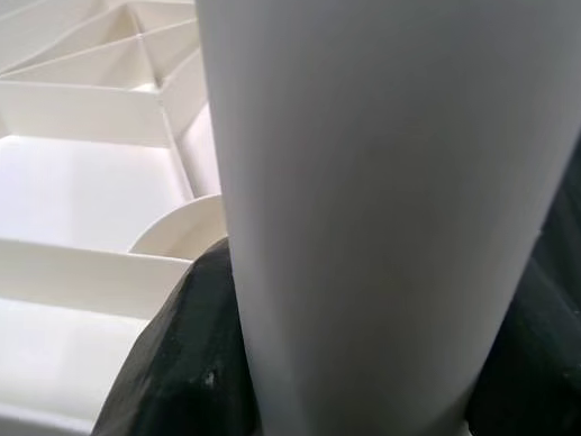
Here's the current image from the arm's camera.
Does the gap between the lens and pixel [309, 429] exceed 2 inches? -> yes
What depth would a depth sensor at the camera report for pixel [192, 334]? No need to be exact. Don't use digits. -> two inches
Tell me how far into the scene pixel [559, 20] sits, measured from the camera. No need to be exact. Don't use digits. -> two inches
For this image, determine the depth of pixel [420, 394]. No need to be exact. Don't use digits. -> two inches
Estimate how far from the lens pixel [290, 329] is. No need to be exact. Don't use digits. -> two inches
